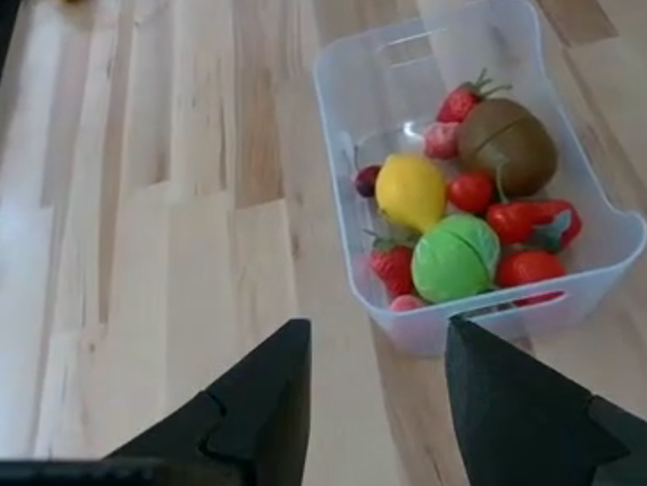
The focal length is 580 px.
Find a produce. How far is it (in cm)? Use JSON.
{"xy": [458, 247], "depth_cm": 30.3}
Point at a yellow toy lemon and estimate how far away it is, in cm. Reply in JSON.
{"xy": [410, 180], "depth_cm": 34.5}
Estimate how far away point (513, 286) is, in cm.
30.4
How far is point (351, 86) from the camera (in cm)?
40.1
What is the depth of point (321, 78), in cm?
36.3
